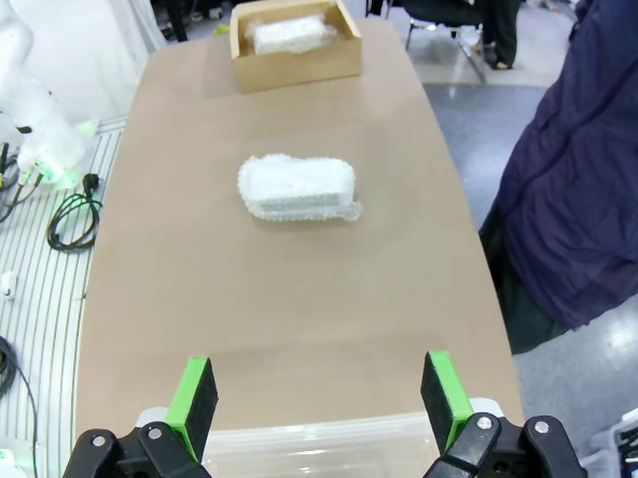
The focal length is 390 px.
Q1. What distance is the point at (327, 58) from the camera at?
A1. 688 millimetres.

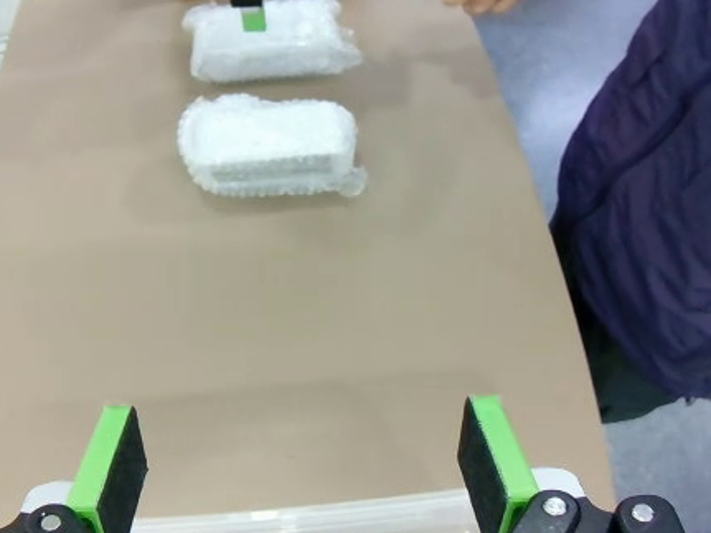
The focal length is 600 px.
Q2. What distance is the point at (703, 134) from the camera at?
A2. 443 millimetres.

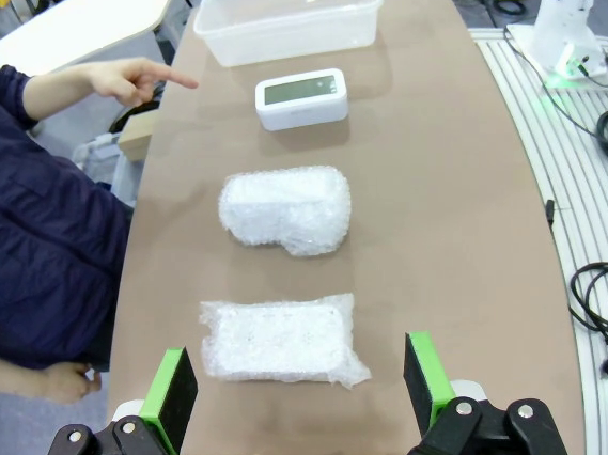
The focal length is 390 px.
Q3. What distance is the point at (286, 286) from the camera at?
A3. 474 millimetres.

